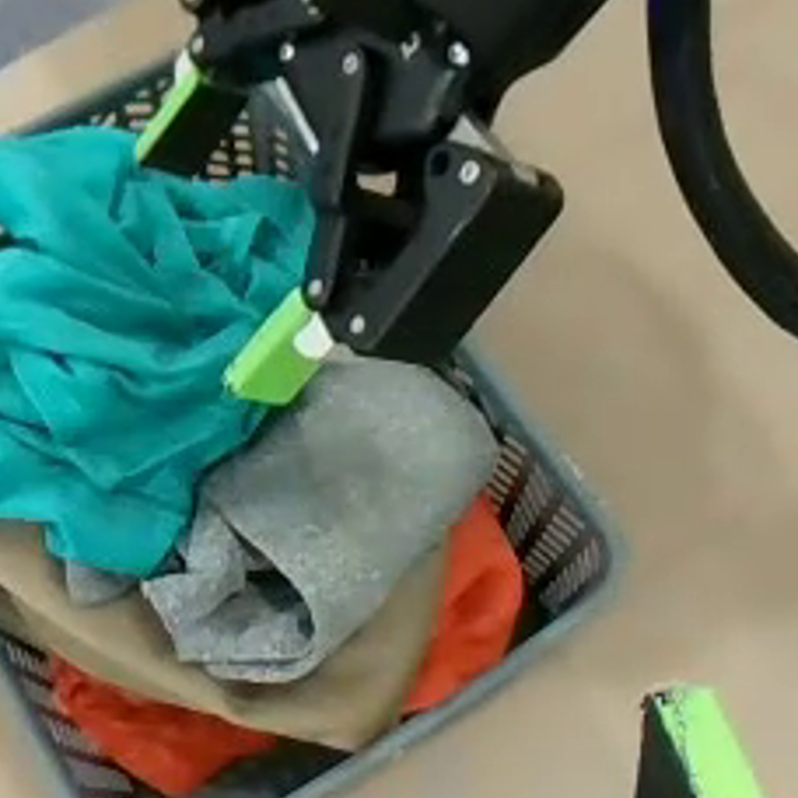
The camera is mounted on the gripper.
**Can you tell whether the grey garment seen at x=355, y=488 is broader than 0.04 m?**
yes

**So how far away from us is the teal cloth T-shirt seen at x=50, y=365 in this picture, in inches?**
15.7 in

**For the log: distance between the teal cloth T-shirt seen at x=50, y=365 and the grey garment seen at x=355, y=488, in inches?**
4.5 in

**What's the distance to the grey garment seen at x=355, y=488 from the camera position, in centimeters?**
43.1 cm

